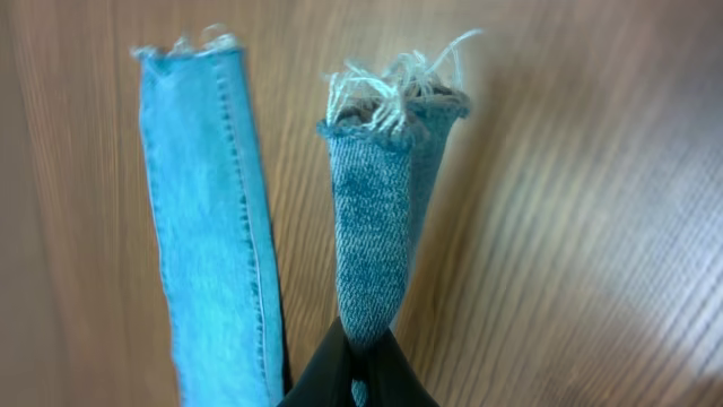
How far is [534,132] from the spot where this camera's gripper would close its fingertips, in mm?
200

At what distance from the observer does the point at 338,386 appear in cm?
6.1

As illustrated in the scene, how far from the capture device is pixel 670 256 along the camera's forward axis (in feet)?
0.746

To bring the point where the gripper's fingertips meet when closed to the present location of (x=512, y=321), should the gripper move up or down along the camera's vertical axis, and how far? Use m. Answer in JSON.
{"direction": "down", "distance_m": 0.057}

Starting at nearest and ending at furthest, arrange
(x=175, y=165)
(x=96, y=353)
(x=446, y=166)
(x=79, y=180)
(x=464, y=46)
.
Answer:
(x=464, y=46) < (x=446, y=166) < (x=175, y=165) < (x=79, y=180) < (x=96, y=353)

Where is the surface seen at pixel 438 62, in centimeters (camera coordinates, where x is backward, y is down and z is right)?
(-24.7, -9.4, 5.5)

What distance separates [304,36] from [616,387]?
349 mm

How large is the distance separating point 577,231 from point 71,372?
79.0cm

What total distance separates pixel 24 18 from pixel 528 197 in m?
0.548

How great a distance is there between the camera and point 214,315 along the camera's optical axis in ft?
1.391

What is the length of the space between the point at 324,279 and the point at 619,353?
23.5 centimetres

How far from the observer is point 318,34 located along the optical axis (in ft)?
0.905

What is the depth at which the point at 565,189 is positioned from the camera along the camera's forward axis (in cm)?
24.0

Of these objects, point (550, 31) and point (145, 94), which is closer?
point (550, 31)

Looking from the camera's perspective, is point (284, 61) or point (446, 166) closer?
point (446, 166)

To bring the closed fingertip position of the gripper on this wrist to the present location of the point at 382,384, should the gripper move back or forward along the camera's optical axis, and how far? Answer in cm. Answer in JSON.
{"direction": "back", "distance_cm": 3.5}

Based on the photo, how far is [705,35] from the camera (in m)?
0.192

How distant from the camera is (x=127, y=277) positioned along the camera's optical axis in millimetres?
473

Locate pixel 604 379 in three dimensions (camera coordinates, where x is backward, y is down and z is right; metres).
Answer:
(-0.266, 0.130, 0.181)

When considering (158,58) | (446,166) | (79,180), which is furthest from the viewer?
(79,180)

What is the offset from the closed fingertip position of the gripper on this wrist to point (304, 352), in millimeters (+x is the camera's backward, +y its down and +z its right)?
(-288, 122, -56)

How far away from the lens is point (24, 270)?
1.710 feet

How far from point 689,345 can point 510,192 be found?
0.151m

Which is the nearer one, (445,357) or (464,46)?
(464,46)

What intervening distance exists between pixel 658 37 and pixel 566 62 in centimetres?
4.4

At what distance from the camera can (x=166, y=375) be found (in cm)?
50.4

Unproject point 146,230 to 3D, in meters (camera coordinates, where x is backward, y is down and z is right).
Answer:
(-0.428, 0.033, -0.249)
